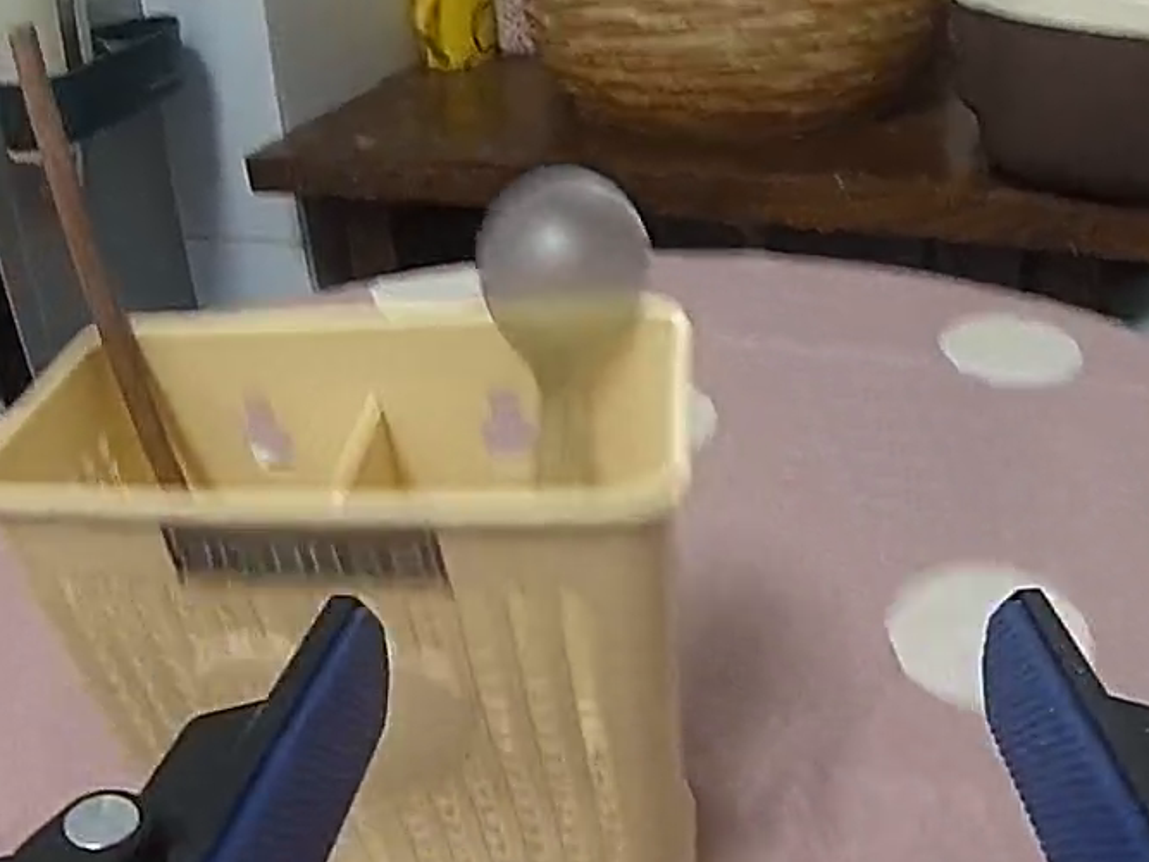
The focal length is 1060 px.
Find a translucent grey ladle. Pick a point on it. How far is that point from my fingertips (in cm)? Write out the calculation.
Where the fingertips would meet: at (693, 625), depth ≈ 12.9 cm
Translucent grey ladle: at (562, 259), depth ≈ 22.6 cm
Forward = object depth − fingertip depth = 22.6 − 12.9 = 9.7 cm
Right of the fingertips ≈ -2.7 cm
Down from the fingertips ≈ -5.2 cm
Straight-line distance = √(forward² + right² + down²) = √(9.7² + (-2.7)² + (-5.2)²) = 11.3 cm
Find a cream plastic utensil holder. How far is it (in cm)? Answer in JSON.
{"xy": [360, 445], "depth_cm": 23.5}
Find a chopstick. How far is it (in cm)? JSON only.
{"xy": [131, 368], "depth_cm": 22.6}
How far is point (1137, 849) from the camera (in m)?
0.071
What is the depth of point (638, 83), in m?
0.810
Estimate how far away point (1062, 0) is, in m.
0.621
